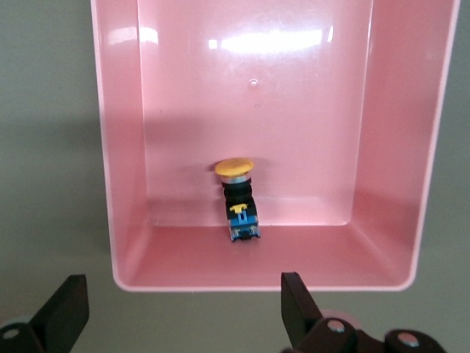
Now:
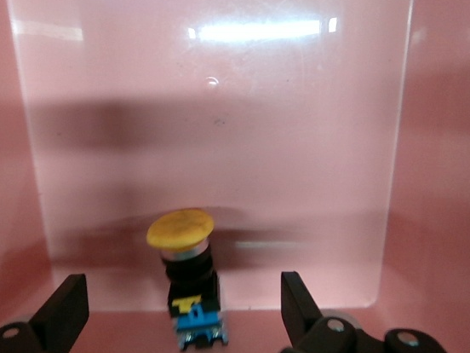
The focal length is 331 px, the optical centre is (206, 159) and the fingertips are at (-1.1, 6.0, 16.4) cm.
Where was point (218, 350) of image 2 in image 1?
[254, 241]
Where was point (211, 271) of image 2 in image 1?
[251, 193]
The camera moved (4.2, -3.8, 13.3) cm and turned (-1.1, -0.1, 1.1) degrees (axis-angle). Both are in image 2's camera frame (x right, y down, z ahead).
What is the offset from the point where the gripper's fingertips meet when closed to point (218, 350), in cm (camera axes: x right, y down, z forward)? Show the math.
Same point in image 1: (254, 241)
Lens distortion: small
With the camera's turn undone = (254, 241) rotated by (1.1, 0.1, -1.1) degrees = (256, 233)
Parallax in y = 233 - 350 = -117 px
Pixels from centre = 233 - 159 = 74 px
Depth = (focal length * move down - pixels from centre * move ahead) / parallax = (331 * (-3.8) - 74 * 13.3) / (-117) = (-1257.8 - 984.2) / (-117) = -2242 / (-117) = 19.2 cm
Right of the camera = (x - centre x) * depth / focal length = (218 - 206) * 19.2 / 331 = 0.7 cm
Down from the camera = (y - centre y) * depth / focal length = (350 - 159) * 19.2 / 331 = 11.1 cm
Offset = (right, down, depth) - fingertips = (0.7, 11.1, 19.2) - (-1.1, 6.0, 16.4) = (1.8, 5.1, 2.8) cm
Between the fingers? no
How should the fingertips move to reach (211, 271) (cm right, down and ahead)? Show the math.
Same point in image 1: (251, 193)
Lens distortion: small
With the camera's turn undone = (251, 193) rotated by (1.1, 0.1, -1.1) degrees = (252, 186)
Parallax in y = 186 - 271 = -85 px
Pixels from centre = 186 - 159 = 27 px
Depth = (focal length * move down - pixels from centre * move ahead) / parallax = (331 * (-3.8) - 27 * 13.3) / (-85) = (-1257.8 - 359.1) / (-85) = -1616.9 / (-85) = 19.0 cm
Right of the camera = (x - centre x) * depth / focal length = (211 - 206) * 19.0 / 331 = 0.3 cm
Down from the camera = (y - centre y) * depth / focal length = (271 - 159) * 19.0 / 331 = 6.4 cm
Offset = (right, down, depth) - fingertips = (0.3, 6.4, 19.0) - (-1.1, 6.0, 16.4) = (1.4, 0.4, 2.6) cm
Between the fingers? no
